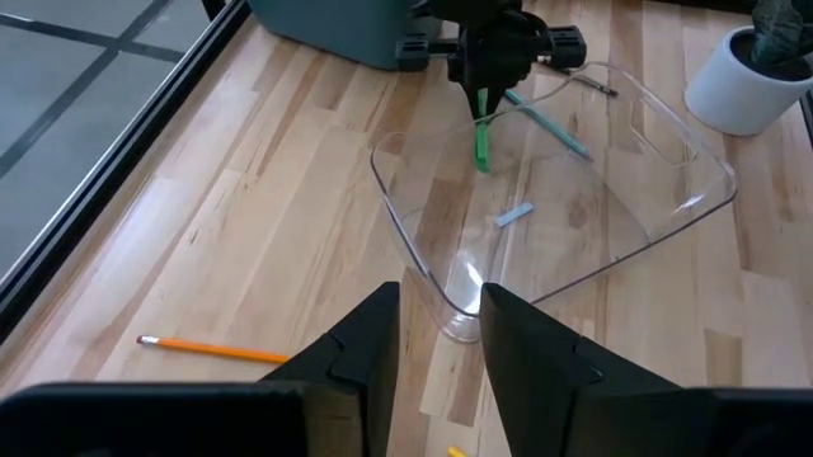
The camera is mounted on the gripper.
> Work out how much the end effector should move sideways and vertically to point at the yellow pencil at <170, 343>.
left: 21.7 cm / down: 15.5 cm
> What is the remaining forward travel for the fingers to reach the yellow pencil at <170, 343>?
roughly 20.1 cm
